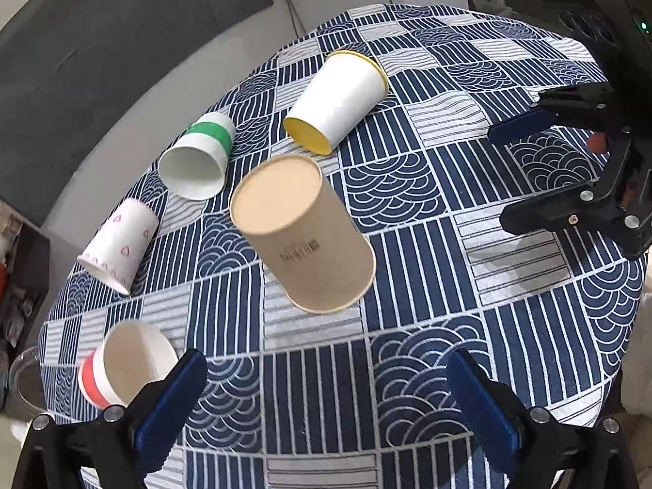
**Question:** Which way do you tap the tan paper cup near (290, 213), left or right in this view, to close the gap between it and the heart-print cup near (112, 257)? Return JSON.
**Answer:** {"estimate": "left"}

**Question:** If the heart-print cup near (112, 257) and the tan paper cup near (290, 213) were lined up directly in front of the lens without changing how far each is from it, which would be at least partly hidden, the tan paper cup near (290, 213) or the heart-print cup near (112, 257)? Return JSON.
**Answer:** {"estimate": "the heart-print cup"}

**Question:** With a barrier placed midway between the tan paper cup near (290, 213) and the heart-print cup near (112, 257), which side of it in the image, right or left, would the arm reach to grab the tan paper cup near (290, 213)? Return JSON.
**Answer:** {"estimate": "right"}

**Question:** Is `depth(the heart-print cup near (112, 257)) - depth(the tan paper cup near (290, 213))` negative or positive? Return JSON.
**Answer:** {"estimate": "positive"}

